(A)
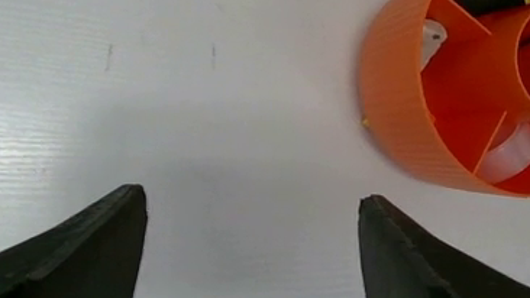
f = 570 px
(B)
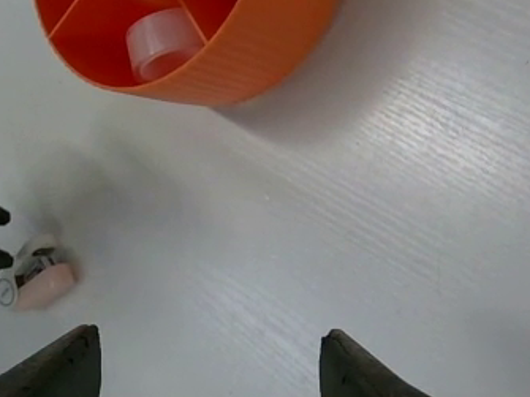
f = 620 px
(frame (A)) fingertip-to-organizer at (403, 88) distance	19 centimeters.
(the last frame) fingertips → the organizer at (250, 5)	16 centimeters.
